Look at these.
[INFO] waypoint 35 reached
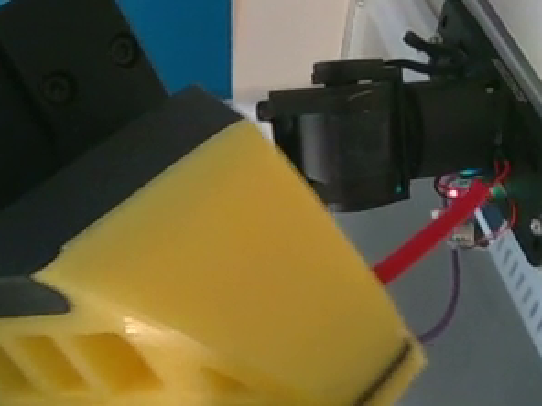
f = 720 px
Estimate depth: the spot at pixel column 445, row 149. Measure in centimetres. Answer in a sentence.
From the viewpoint of this photo, the spot at pixel column 445, row 149 is 43.1 cm away.

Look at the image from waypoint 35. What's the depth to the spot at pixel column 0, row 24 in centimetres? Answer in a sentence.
The picture puts the spot at pixel column 0, row 24 at a depth of 12.7 cm.

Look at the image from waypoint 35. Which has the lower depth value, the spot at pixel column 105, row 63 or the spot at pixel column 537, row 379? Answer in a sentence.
Checking the spot at pixel column 105, row 63 against the spot at pixel column 537, row 379, the one with less depth is the spot at pixel column 105, row 63.

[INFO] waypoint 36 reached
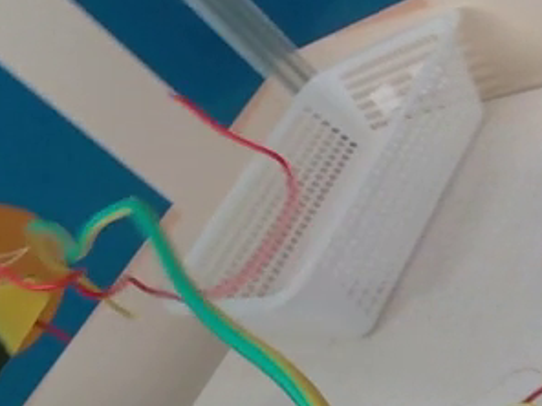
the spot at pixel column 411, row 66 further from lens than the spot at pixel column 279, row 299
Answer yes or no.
Yes

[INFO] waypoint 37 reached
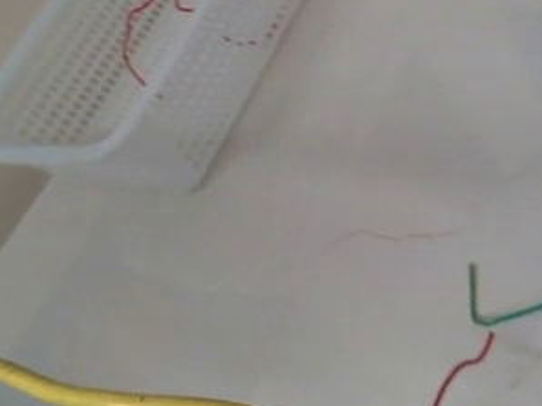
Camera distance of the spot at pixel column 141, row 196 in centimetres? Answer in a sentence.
Looking through the camera, the spot at pixel column 141, row 196 is about 63.9 cm away.

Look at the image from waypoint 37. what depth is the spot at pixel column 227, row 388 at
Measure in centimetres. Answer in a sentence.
The distance between the lens and the spot at pixel column 227, row 388 is 45.5 cm.

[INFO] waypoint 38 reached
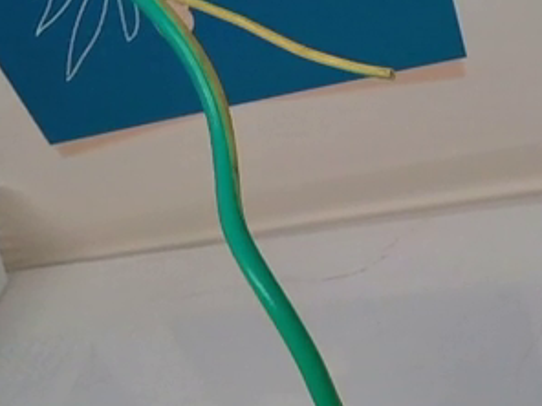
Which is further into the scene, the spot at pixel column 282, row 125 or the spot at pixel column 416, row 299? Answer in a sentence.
Comparing the spot at pixel column 416, row 299 and the spot at pixel column 282, row 125, the more distant object is the spot at pixel column 282, row 125.

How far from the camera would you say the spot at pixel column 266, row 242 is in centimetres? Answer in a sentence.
From the look of it, the spot at pixel column 266, row 242 is 68.5 cm from the camera.

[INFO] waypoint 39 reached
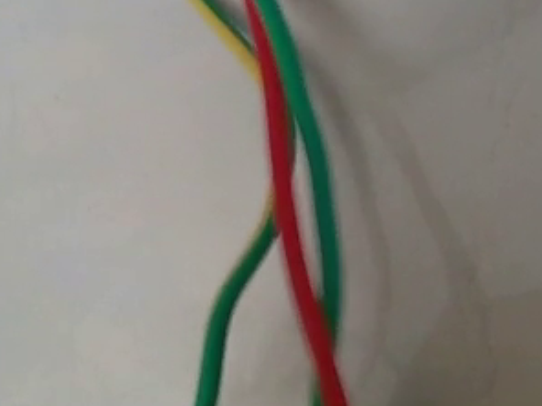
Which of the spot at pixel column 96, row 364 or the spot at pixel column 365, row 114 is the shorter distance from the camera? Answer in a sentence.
Of the spot at pixel column 96, row 364 and the spot at pixel column 365, row 114, the lower depth value goes to the spot at pixel column 365, row 114.

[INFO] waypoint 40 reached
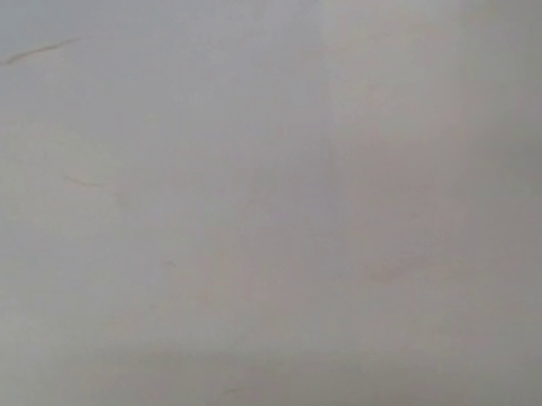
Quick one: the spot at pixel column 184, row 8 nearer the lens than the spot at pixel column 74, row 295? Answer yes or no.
No

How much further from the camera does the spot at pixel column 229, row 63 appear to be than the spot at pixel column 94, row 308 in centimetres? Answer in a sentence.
The additional distance from the camera to the spot at pixel column 229, row 63, beyond the spot at pixel column 94, row 308, is 5.3 cm.

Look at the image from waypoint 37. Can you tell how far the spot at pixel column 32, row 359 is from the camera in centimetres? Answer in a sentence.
Measured from the camera, the spot at pixel column 32, row 359 is 59.8 cm away.

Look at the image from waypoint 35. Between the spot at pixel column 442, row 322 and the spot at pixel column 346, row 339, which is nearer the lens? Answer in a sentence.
Of the spot at pixel column 346, row 339 and the spot at pixel column 442, row 322, the lower depth value goes to the spot at pixel column 346, row 339.

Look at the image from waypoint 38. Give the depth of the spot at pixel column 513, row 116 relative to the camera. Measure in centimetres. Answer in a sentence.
The depth of the spot at pixel column 513, row 116 is 57.6 cm.

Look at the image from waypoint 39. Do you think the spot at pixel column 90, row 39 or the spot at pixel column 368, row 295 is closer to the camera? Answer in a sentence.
Of the spot at pixel column 90, row 39 and the spot at pixel column 368, row 295, the shallower in depth is the spot at pixel column 368, row 295.

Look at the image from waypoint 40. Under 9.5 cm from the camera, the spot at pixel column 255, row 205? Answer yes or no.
No

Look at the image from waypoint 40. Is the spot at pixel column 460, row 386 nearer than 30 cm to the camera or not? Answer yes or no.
Yes

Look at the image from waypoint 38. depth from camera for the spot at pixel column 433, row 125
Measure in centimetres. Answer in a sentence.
The z-distance from the camera to the spot at pixel column 433, row 125 is 60.3 cm.

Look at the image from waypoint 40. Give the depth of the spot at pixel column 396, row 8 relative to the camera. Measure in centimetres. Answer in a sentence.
The camera is separated from the spot at pixel column 396, row 8 by 24.0 cm.

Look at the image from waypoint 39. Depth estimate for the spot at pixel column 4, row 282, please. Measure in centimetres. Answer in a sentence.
The range from the camera to the spot at pixel column 4, row 282 is 14.8 cm.

